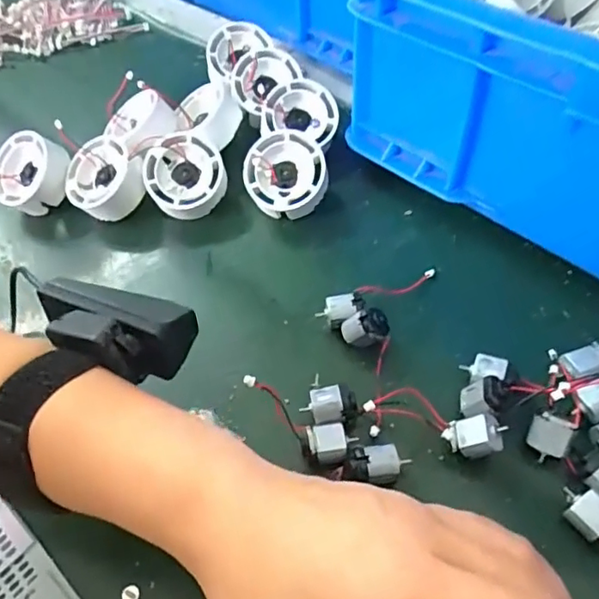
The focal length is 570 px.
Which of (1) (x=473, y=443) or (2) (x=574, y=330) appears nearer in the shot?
(1) (x=473, y=443)

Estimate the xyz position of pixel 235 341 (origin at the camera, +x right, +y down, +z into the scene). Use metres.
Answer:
(-0.039, 0.026, 0.342)

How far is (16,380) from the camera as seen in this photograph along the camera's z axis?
218 mm

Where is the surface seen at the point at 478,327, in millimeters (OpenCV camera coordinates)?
(106, 17, 344)

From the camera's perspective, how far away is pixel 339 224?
1.301ft

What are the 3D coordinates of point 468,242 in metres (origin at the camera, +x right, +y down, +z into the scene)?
(0.109, -0.037, 0.375)

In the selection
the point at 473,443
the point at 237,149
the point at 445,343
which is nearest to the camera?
the point at 473,443

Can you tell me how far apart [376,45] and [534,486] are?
10.41 inches

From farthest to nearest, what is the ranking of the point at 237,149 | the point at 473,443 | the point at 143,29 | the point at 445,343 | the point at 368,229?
the point at 143,29 > the point at 237,149 > the point at 368,229 > the point at 445,343 > the point at 473,443

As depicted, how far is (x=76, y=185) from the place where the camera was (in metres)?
0.40

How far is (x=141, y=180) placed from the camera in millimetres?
392

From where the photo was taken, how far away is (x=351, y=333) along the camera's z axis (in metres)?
0.32

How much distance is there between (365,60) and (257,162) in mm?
94

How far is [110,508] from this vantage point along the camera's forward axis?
201 mm

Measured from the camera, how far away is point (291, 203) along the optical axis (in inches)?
14.90

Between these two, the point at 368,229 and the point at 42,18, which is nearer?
the point at 368,229

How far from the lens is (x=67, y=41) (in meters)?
0.57

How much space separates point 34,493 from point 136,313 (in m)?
0.09

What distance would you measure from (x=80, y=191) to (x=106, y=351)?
210 millimetres

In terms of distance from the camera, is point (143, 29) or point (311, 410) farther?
point (143, 29)

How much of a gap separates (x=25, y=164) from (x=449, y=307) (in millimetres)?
316

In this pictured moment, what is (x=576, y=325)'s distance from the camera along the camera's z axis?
1.091 ft

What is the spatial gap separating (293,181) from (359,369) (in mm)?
141
